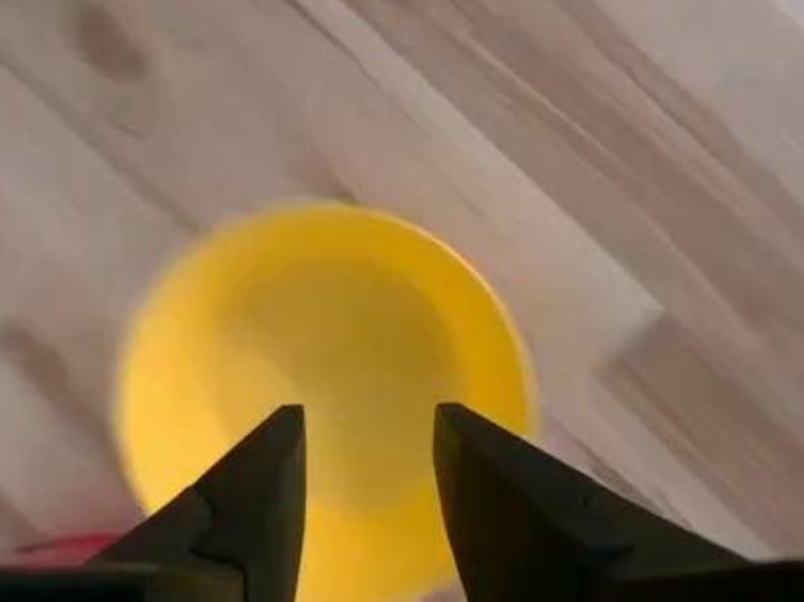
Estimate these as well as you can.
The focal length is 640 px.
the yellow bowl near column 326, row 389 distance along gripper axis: 0.110 m
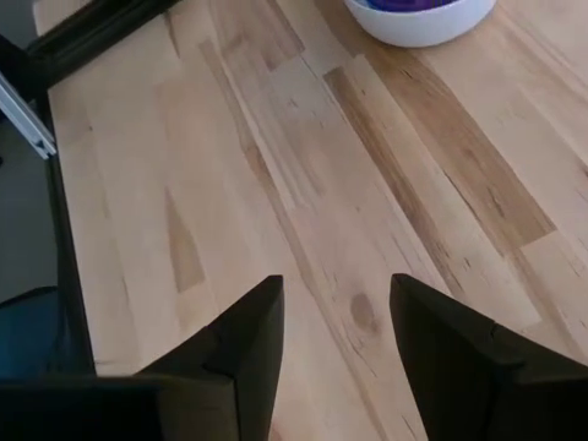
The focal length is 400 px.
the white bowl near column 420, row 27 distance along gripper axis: 0.268 m
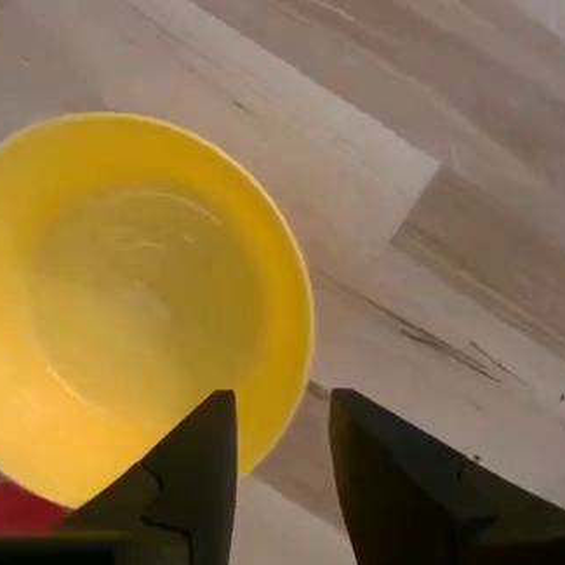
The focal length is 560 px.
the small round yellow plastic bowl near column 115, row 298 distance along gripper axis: 0.106 m
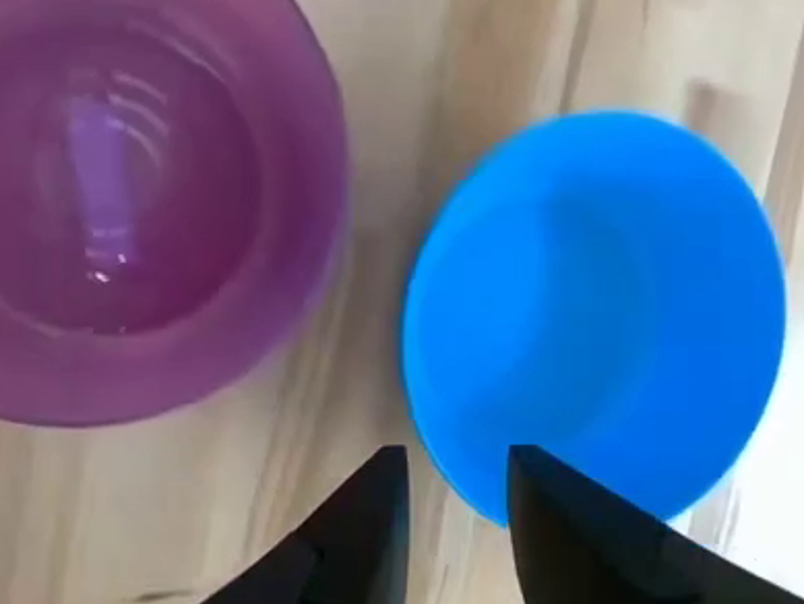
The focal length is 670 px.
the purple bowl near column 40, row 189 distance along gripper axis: 0.090 m
